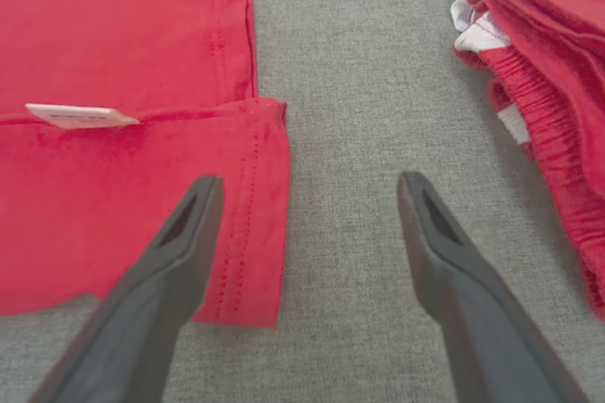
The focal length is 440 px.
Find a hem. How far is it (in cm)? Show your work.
Pixel: (252, 205)
Edge pixels: (233, 324), (285, 132)
Size in pixels = √((285 - 233)² + (324 - 132)²) = 199 px
Real size ≈ 7.3 cm
Distance = focal length · real size / size in pixels = 440 · 7.3 / 199 = 16.1 cm
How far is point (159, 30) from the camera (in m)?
0.207
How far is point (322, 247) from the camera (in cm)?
15.5
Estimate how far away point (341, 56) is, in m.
0.202
